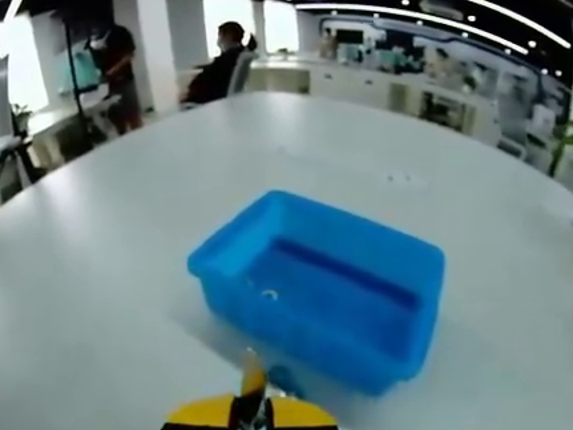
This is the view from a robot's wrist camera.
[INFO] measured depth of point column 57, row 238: 292 millimetres
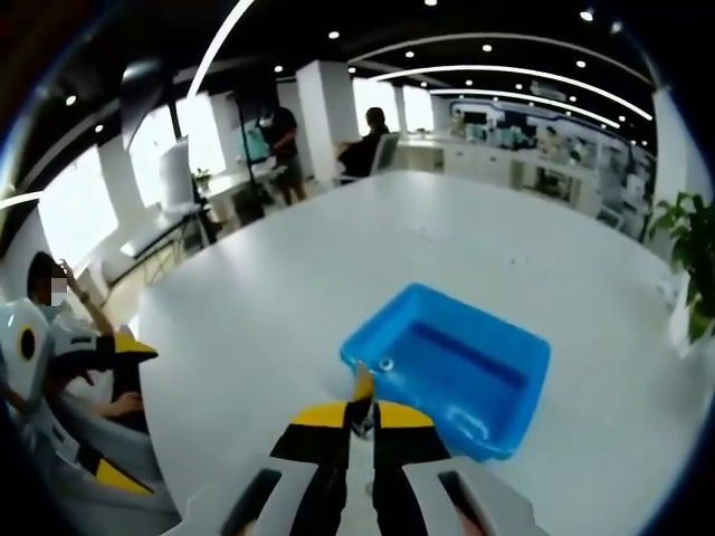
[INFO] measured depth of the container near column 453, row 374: 217 millimetres
